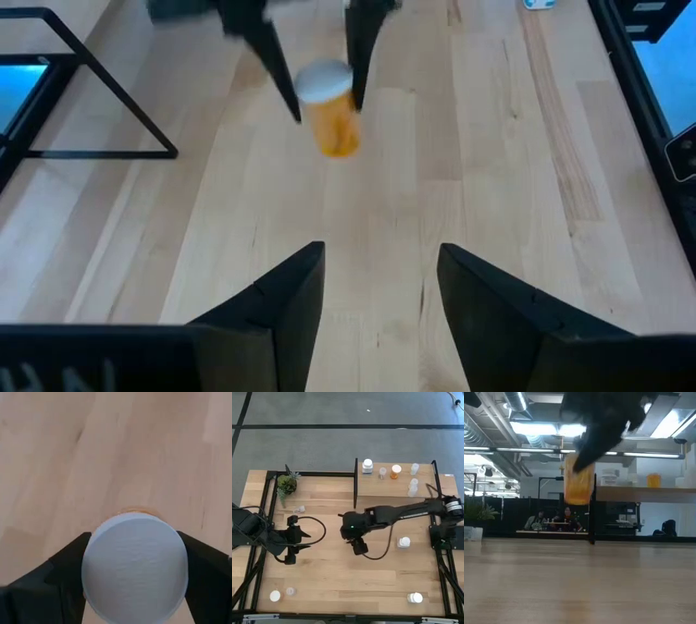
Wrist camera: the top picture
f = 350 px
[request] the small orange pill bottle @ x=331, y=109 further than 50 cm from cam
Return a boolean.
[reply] false
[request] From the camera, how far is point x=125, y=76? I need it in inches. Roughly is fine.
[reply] about 19 in
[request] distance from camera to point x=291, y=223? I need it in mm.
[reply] about 358 mm
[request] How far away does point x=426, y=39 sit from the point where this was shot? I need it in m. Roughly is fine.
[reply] about 0.47 m
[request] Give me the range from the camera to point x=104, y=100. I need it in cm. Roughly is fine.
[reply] about 46 cm
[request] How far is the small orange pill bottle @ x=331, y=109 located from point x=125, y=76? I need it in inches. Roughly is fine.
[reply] about 16 in
